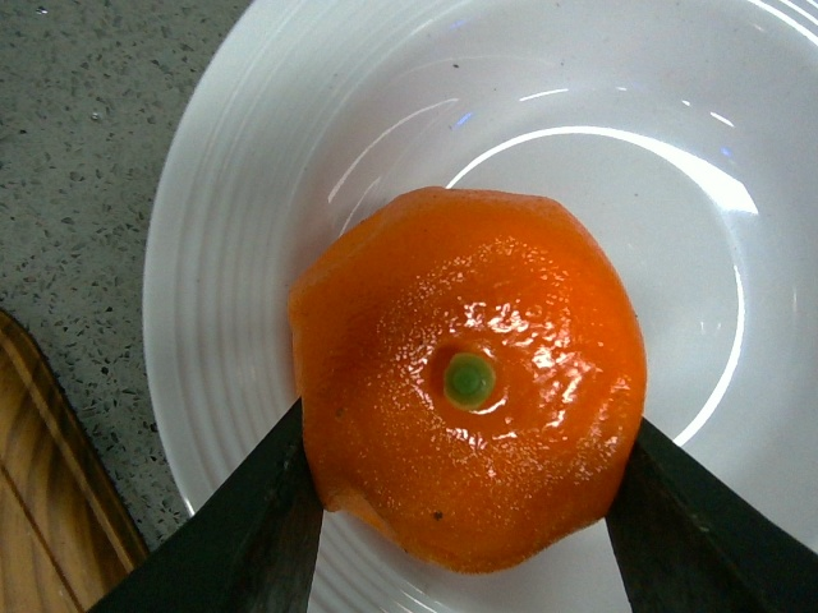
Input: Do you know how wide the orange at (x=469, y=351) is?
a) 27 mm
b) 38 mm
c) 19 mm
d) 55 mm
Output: d
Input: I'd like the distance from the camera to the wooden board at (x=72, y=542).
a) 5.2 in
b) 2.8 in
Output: a
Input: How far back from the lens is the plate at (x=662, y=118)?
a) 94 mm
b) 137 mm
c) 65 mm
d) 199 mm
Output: b
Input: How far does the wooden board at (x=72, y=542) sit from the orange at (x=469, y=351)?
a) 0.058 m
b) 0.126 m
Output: b
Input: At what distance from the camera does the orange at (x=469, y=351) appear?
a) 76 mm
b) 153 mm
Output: a
